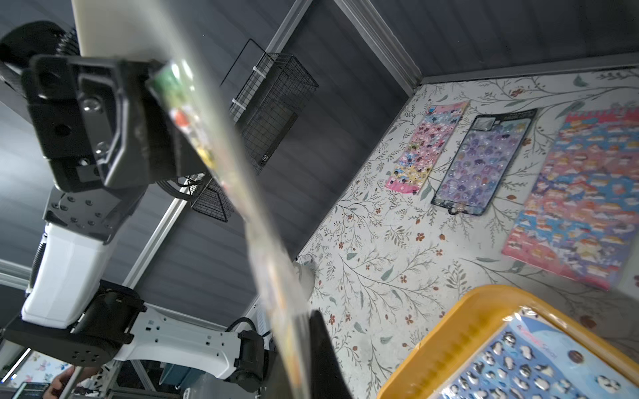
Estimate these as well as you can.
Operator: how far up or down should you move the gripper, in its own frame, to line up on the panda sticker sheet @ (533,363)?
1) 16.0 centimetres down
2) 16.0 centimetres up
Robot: 1
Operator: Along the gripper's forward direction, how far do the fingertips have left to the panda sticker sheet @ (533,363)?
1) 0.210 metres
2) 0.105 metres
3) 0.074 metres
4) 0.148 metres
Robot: 3
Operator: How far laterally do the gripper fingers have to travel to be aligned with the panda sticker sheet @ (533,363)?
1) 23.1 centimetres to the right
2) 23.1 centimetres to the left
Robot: 1
